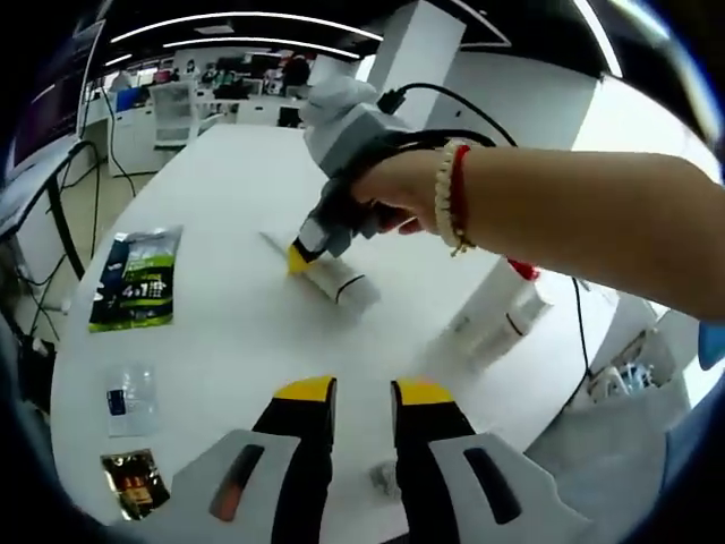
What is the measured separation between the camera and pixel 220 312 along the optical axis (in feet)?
0.640

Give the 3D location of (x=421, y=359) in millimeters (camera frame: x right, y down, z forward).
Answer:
(56, 89, 230)

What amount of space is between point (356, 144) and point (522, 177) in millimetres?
115

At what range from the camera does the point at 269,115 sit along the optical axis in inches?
68.46

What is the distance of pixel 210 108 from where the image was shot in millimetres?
1652

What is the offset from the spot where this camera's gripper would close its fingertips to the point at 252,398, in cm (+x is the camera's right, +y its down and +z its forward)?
(-8.6, 4.6, 2.7)

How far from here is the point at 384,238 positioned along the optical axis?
15.08 inches

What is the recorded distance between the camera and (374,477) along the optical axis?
0.132 m

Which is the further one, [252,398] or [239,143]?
[239,143]

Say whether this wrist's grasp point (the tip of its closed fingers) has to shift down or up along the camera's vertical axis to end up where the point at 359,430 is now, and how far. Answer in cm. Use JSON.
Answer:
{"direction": "down", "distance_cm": 7.3}

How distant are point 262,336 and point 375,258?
0.190 m

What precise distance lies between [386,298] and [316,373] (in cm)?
12.7

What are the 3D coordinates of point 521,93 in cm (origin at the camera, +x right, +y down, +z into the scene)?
(187.5, -216.6, 183.5)

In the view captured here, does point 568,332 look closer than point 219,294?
No

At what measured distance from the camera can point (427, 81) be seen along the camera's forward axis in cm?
219.1

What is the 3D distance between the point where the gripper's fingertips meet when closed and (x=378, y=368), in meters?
0.093

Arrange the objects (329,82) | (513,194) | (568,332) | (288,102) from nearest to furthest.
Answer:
(513,194)
(329,82)
(568,332)
(288,102)

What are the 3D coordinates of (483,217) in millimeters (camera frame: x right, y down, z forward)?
(61, -29, 113)

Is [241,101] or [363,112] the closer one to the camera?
[363,112]

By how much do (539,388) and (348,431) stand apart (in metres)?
0.265

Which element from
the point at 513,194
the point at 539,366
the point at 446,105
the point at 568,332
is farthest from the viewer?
the point at 446,105

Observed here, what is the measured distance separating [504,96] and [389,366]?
3.419m

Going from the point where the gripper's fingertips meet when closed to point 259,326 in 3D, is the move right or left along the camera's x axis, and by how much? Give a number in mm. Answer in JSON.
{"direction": "left", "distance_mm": 95}

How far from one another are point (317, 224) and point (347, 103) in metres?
0.099

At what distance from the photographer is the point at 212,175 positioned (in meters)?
0.383

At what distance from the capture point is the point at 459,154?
4.46 inches

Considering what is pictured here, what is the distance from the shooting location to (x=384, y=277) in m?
0.310
